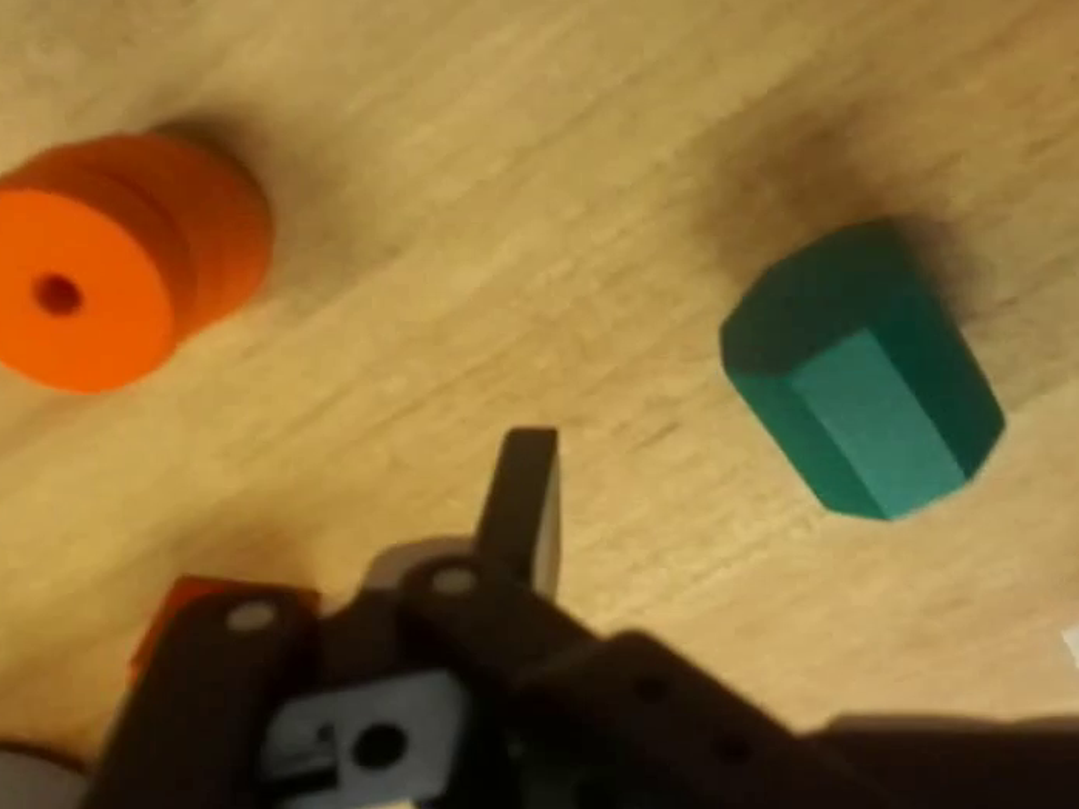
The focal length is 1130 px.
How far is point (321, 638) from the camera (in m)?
0.11
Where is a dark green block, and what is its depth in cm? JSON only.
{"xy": [852, 369], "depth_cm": 18.5}
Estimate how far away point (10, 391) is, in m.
0.23
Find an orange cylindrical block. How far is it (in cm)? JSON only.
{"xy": [105, 253], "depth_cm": 17.2}
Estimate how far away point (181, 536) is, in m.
0.25
